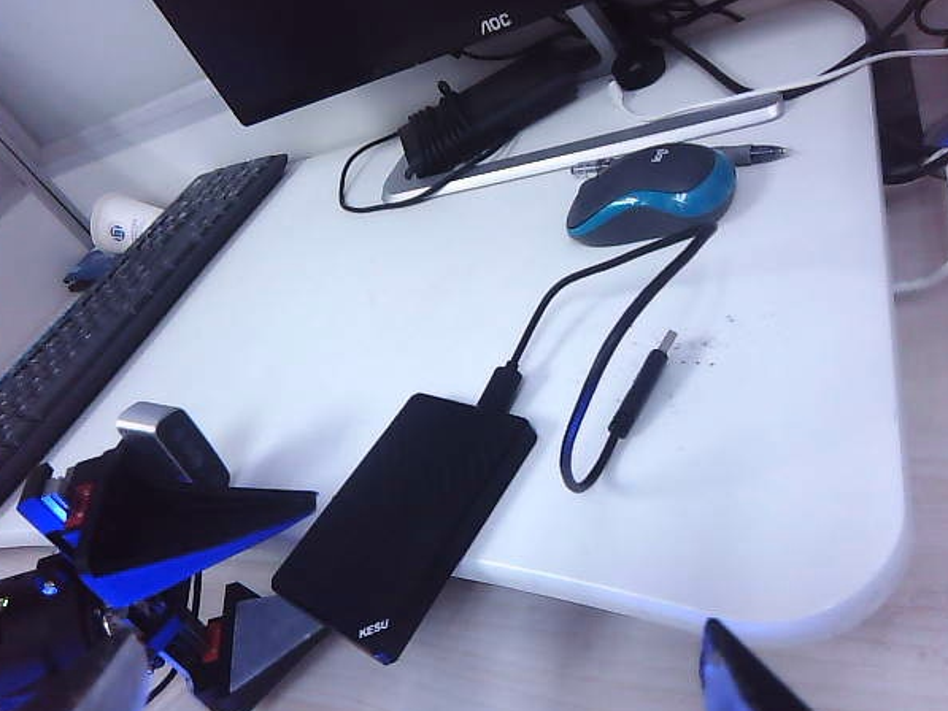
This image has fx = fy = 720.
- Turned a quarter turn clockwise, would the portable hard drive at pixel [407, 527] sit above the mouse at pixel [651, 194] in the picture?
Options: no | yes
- yes
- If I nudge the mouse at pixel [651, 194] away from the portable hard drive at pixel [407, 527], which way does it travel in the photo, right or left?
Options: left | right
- right
